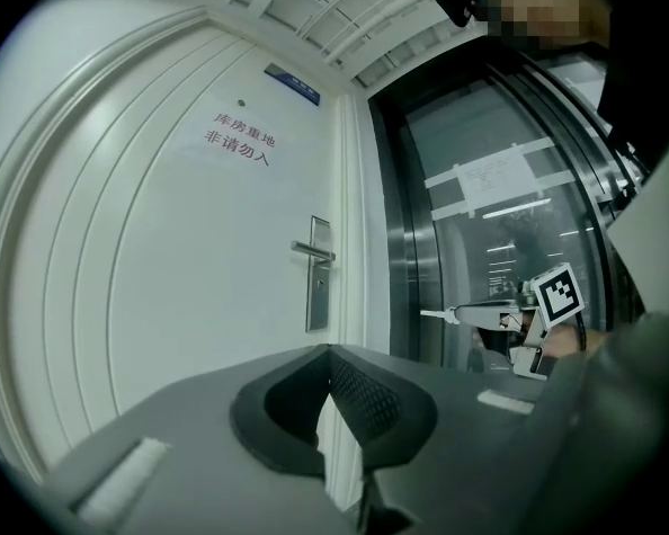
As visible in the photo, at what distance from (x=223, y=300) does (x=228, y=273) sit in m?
0.057

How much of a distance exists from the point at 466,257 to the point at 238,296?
2.590ft

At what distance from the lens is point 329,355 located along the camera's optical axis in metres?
0.099

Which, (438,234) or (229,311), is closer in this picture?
(229,311)

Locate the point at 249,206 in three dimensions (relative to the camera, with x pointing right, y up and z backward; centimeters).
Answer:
(-20.3, 14.5, -36.4)

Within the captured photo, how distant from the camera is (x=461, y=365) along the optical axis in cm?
53.5

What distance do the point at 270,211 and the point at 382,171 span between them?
2.253ft

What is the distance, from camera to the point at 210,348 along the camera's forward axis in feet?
0.901

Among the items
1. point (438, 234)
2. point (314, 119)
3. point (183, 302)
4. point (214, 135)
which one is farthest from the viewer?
point (438, 234)

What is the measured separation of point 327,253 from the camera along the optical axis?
42.7 cm

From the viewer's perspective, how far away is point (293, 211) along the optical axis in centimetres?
44.8

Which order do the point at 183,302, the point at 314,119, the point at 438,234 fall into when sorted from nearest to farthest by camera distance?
the point at 183,302 < the point at 314,119 < the point at 438,234

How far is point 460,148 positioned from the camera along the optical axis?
2.039 feet

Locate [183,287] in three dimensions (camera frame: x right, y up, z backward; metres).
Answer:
(-0.288, -0.041, -0.257)

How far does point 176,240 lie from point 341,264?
42.2 cm

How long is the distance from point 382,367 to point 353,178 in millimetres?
651

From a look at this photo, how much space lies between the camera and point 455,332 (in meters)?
0.577

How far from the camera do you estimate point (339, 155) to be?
1.972 feet

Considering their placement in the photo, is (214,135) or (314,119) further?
(314,119)

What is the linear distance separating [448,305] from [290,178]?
2.443 ft

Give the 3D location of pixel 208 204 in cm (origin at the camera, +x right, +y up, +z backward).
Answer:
(-27.2, 13.6, -30.1)

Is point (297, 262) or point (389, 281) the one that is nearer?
point (297, 262)

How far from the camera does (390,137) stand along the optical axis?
80.7cm
